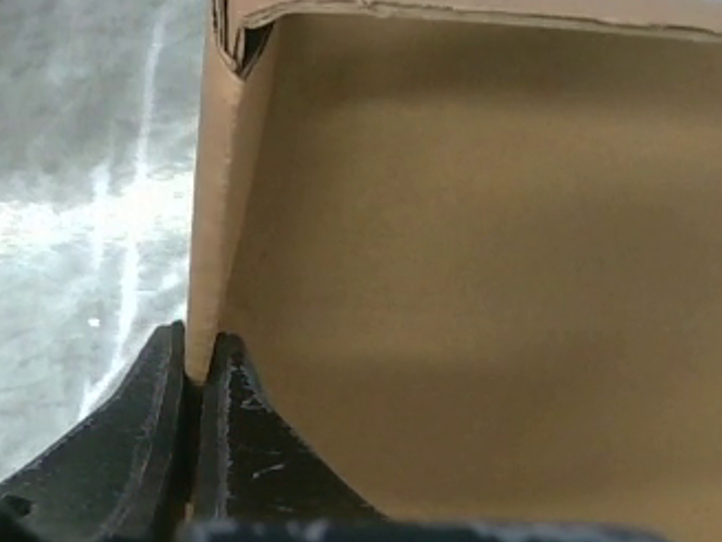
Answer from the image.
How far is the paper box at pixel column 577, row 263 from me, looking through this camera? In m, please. 0.173 m.
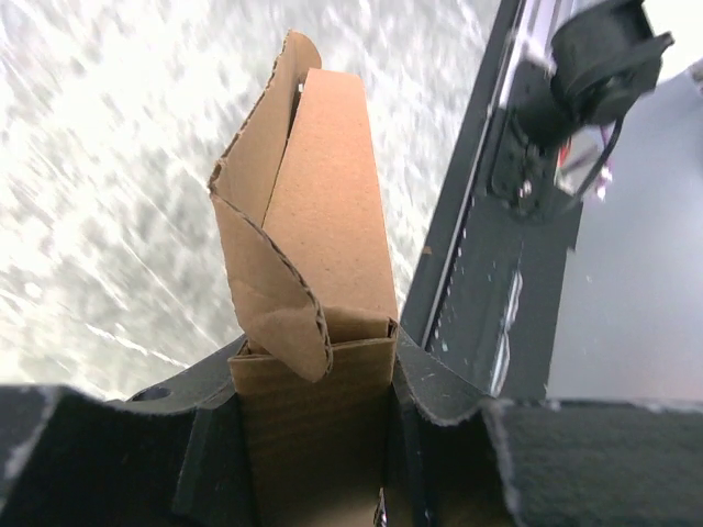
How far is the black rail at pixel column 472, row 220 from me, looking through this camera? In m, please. 0.416 m.
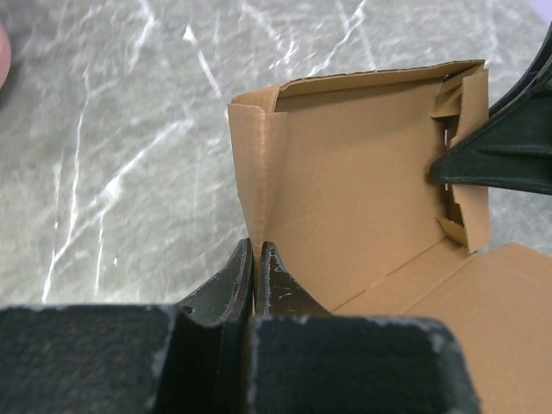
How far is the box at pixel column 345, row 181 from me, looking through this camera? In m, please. 0.182 m.
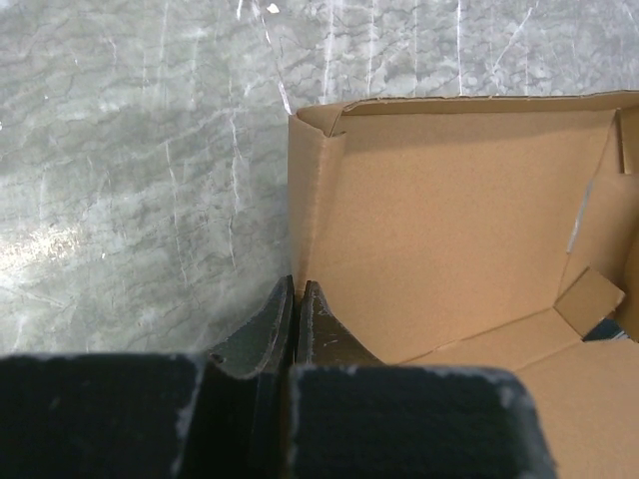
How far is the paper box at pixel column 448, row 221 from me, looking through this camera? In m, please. 0.179 m.
